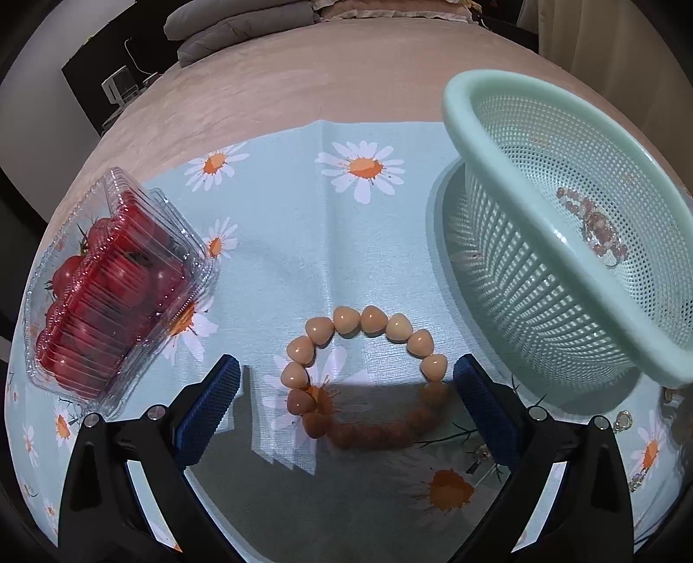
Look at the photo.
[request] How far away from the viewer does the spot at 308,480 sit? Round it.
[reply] 10 centimeters
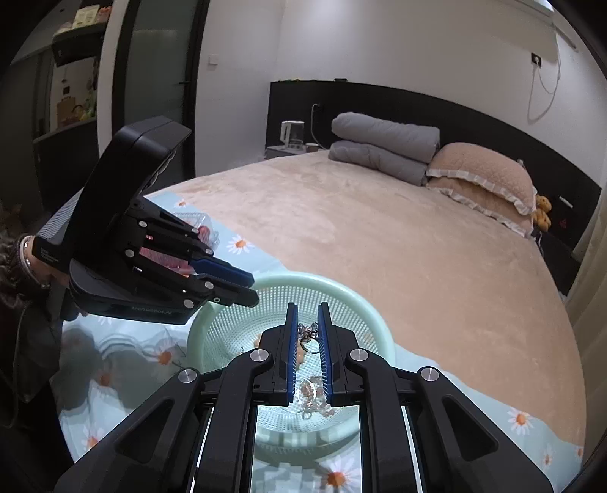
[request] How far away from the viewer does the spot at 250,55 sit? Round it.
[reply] 156 centimeters
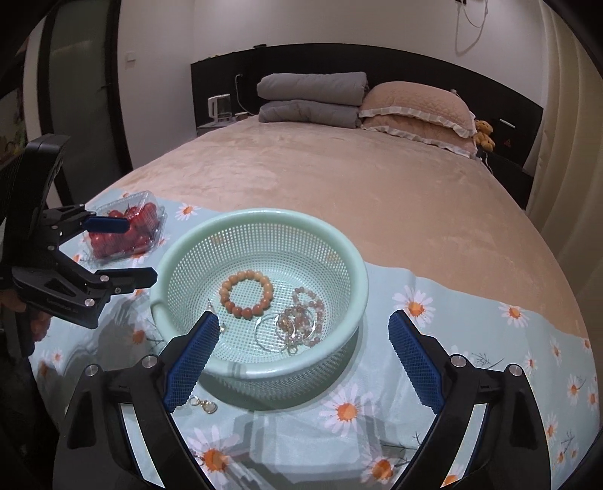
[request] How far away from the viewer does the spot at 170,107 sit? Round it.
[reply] 160 centimeters
